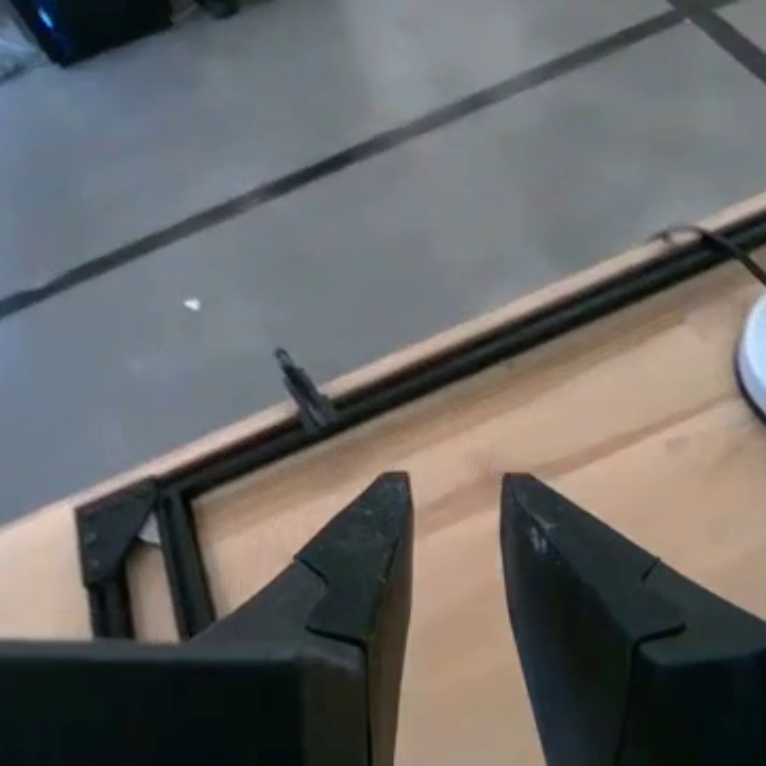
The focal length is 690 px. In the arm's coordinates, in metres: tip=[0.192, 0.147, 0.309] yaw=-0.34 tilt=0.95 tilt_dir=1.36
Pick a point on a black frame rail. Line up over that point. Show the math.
Black frame rail: at (160, 498)
Where the gripper would land: (533, 748)
Gap right in the image ≈ -0.237 m
Gap up in the image ≈ 0.159 m
Image right, in the arm's axes = (cos(yaw), sin(yaw)) = (cos(-0.34), sin(-0.34)) = (0.943, -0.333)
Image up, in the arm's axes = (-sin(yaw), cos(yaw)) = (0.333, 0.943)
Move = gap right × image right + gap up × image up = -0.237 × (0.943, -0.333) + 0.159 × (0.333, 0.943) = (-0.171, 0.229) m
New position = tip + move = (0.192, 0.147) + (-0.171, 0.229) = (0.021, 0.376) m
Length of the move = √((-0.171)² + 0.229²) = 0.286 m
Already lined up (within 0.02 m)? 0.286 ≥ 0.02, so no
